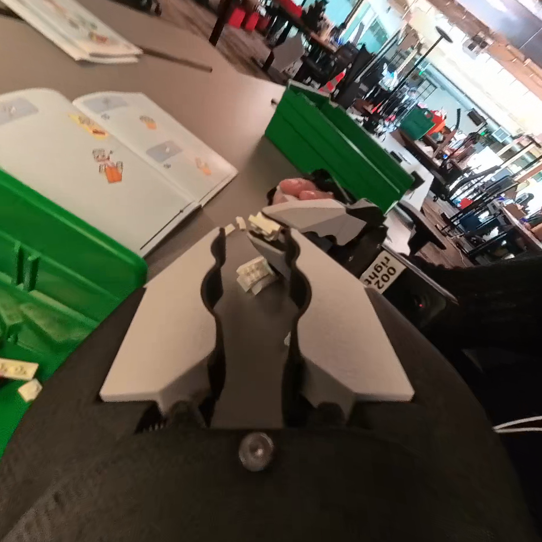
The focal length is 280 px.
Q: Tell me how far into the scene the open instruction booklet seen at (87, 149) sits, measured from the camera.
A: 9.4 inches.
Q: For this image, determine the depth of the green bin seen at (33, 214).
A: 3.9 inches.
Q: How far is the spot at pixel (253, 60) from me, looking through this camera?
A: 160.9 inches.
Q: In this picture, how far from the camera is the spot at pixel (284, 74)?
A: 176.9 inches.
